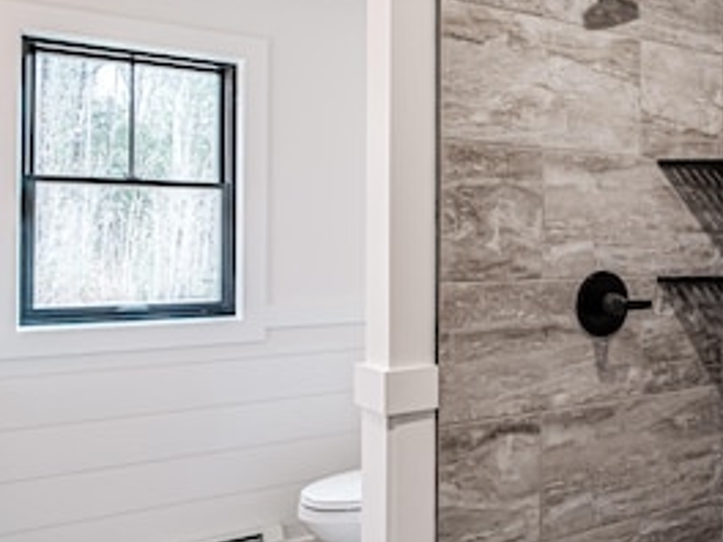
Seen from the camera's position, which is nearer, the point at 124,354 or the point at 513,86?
the point at 513,86

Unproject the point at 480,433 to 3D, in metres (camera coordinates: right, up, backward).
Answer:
(0.28, -0.38, -1.84)

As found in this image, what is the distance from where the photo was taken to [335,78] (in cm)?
368

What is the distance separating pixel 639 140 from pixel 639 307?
0.44 metres

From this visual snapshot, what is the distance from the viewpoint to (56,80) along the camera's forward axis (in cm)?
338

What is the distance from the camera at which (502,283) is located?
1854mm

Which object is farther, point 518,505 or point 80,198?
point 80,198

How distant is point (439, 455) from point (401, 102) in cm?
78

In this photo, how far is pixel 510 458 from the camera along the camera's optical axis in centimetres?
187

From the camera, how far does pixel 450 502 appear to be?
5.94 ft

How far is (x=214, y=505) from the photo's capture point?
137 inches

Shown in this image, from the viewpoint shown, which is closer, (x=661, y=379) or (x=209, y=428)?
(x=661, y=379)

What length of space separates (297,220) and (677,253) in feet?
6.39

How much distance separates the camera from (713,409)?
2.09 metres

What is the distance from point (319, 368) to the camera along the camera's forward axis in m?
3.69

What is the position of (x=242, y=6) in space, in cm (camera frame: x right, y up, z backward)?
(-45, 110, -353)

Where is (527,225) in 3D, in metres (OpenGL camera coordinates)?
(0.40, 0.11, -1.87)

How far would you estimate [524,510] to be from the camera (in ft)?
6.16

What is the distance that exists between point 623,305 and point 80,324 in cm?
221

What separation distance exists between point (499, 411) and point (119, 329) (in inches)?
75.9

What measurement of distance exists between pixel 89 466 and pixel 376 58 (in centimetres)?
217
